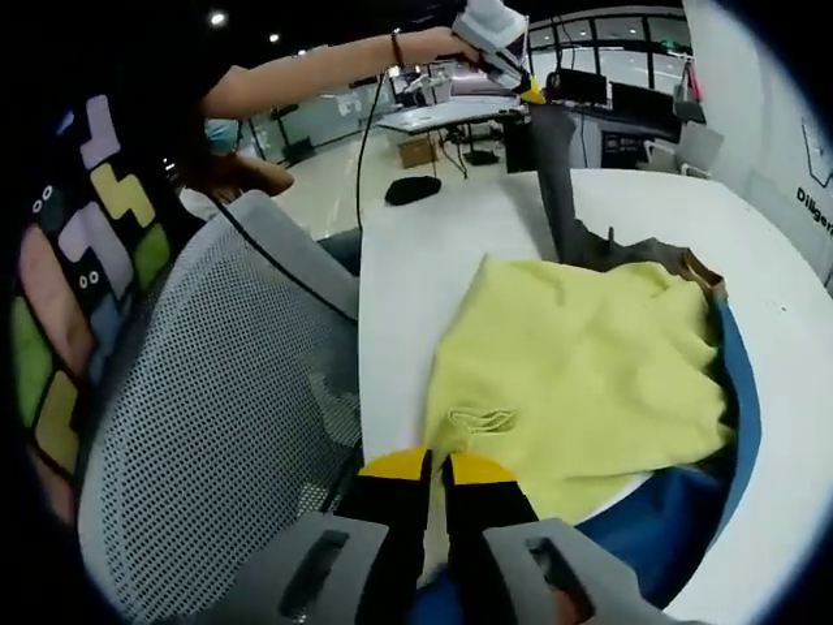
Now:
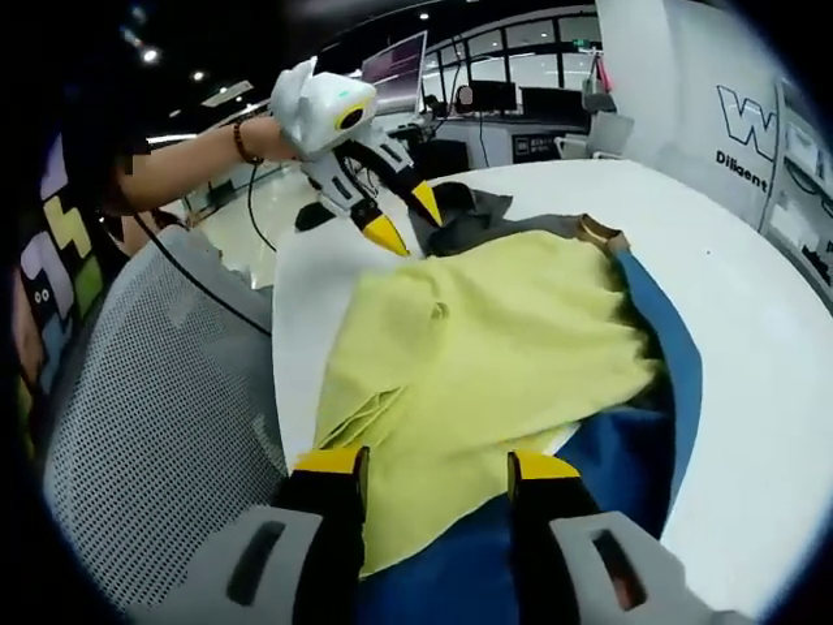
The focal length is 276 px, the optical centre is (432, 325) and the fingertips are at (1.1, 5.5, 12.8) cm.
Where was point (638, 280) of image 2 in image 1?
[731, 338]
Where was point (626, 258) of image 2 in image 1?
[724, 310]
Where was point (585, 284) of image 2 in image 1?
[686, 329]
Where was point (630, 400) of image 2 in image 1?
[699, 461]
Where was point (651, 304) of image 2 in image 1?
[738, 367]
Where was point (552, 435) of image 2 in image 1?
[628, 479]
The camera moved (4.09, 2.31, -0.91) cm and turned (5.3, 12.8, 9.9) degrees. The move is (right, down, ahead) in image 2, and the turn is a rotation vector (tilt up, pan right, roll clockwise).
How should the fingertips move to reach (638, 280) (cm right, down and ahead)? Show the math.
In image 1: (731, 338)
Lens distortion: too large to triangulate
Estimated depth ~ 19.3 cm
Right of the camera ~ 18.4 cm
Down from the camera ~ -4.0 cm
Offset = (right, down, depth) - fingertips = (18.4, -4.0, 19.3) - (1.1, 5.5, 12.8) = (17.3, -9.5, 6.5) cm
Is that point where the fingertips would close? no
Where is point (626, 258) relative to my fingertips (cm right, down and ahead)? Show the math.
In image 1: (724, 310)
Lens distortion: too large to triangulate
Estimated depth ~ 21.5 cm
Right of the camera ~ 19.0 cm
Down from the camera ~ -6.6 cm
Offset = (right, down, depth) - fingertips = (19.0, -6.6, 21.5) - (1.1, 5.5, 12.8) = (17.9, -12.1, 8.7) cm
Is that point where the fingertips would close? no
